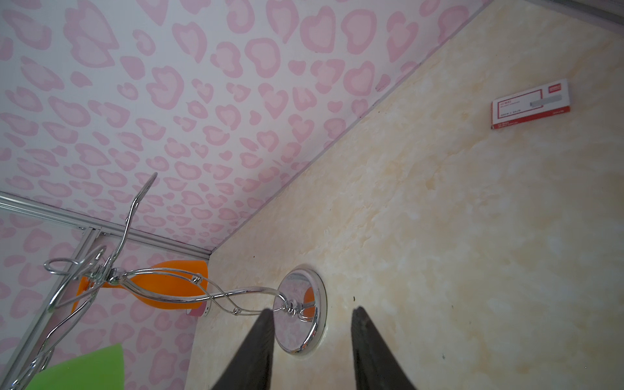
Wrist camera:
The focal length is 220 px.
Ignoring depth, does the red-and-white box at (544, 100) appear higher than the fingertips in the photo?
yes
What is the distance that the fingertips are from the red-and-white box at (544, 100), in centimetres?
roughly 37.0 cm
